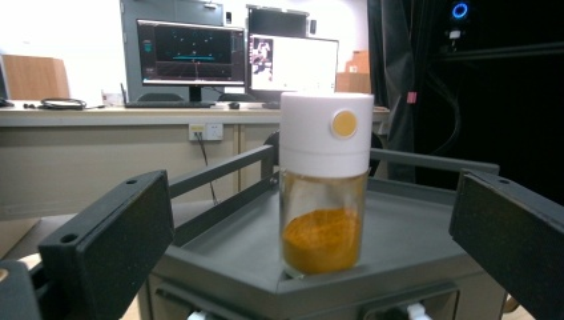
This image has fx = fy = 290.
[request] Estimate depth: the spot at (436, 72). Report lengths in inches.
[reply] 56.7
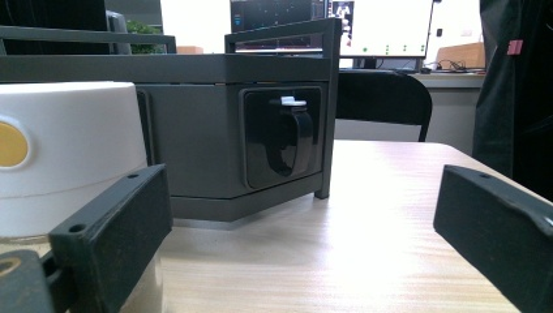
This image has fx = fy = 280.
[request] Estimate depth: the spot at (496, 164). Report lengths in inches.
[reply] 48.3
